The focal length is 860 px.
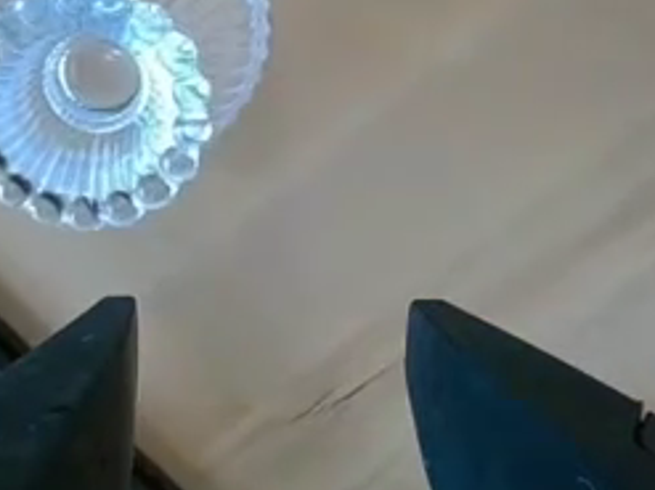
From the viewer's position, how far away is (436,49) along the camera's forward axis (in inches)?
8.57

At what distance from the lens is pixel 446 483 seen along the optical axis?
0.319 ft

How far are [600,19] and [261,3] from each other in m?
0.084

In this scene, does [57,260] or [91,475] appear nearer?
[91,475]

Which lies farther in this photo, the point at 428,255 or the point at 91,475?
the point at 428,255

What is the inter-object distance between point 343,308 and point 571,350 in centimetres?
6.5

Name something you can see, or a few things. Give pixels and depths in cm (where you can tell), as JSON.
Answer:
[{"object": "clear glass holder", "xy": [107, 51]}, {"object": "pale wood tabletop", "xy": [539, 120], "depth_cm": 22.8}]

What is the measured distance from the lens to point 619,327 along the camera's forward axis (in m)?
0.252

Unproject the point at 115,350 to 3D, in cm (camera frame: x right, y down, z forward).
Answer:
(-2.2, 1.1, 8.8)

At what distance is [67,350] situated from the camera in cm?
8.7

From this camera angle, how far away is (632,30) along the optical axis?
22.2cm

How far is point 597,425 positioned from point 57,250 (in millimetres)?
177

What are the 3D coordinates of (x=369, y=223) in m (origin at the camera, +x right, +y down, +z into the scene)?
(0.010, -0.006, 0.233)

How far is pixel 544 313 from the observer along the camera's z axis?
0.248 m

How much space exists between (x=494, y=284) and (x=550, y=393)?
0.163 m

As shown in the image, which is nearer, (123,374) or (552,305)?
(123,374)

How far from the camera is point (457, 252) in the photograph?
23.9 centimetres

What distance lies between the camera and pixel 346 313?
0.241 meters
